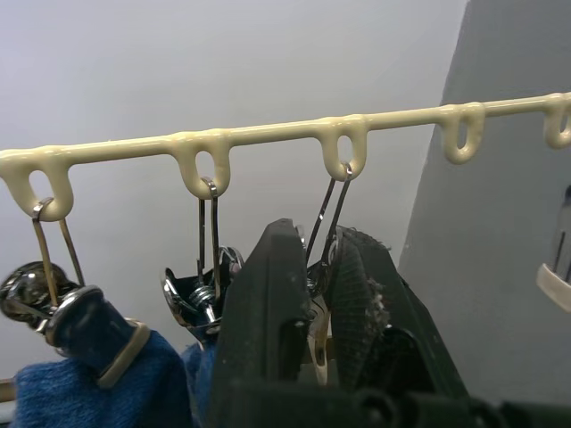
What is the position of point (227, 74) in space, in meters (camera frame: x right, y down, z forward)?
(-0.120, -0.284, 0.710)

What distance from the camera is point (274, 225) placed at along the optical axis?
0.108 metres

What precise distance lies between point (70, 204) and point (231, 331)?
0.085m

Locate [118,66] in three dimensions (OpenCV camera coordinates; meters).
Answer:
(-0.326, -0.287, 0.672)

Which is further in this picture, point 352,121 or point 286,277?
point 352,121

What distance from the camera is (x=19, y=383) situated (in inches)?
5.35

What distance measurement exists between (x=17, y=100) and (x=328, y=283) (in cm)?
80.3

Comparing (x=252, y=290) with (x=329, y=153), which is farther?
(x=329, y=153)

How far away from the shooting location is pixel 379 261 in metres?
0.079

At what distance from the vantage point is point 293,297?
67mm

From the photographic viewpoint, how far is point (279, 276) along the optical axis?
0.072 metres

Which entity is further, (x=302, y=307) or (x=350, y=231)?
(x=350, y=231)

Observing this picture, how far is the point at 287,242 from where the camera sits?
86mm

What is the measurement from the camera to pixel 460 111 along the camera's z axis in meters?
0.121

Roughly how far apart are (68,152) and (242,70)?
0.666m

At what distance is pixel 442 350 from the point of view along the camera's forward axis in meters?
0.064

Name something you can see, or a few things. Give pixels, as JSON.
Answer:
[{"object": "silver clip", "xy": [312, 331]}]
